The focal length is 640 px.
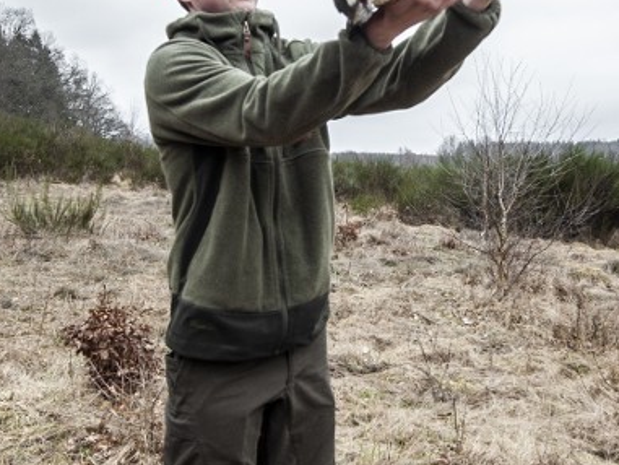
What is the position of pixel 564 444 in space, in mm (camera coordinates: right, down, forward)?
(1530, 1271, 3789)

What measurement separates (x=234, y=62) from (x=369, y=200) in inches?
537

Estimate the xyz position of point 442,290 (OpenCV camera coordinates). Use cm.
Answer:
(162, 70, 773)

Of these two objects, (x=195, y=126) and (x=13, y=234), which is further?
(x=13, y=234)

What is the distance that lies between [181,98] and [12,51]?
41258 millimetres

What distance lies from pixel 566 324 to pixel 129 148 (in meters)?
14.2

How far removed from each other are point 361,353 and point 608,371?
78.6 inches

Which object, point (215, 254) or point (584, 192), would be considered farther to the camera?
point (584, 192)

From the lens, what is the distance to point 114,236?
914 centimetres

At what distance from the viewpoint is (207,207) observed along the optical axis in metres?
1.46

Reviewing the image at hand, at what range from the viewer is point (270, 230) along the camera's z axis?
4.87ft

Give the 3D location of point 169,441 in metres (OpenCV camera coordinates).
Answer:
(-0.33, 0.49, 1.51)

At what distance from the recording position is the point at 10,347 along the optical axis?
4.58 meters

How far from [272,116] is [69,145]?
1629 centimetres

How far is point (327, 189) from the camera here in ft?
5.38

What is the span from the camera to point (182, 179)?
1.50m

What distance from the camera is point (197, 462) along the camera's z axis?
56.9 inches

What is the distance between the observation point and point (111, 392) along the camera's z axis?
3.84 meters

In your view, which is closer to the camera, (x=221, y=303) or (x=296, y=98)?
(x=296, y=98)

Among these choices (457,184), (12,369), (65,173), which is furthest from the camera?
(65,173)

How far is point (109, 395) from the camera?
390cm

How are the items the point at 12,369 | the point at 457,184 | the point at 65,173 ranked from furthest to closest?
1. the point at 65,173
2. the point at 457,184
3. the point at 12,369

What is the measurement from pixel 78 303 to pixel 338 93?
214 inches
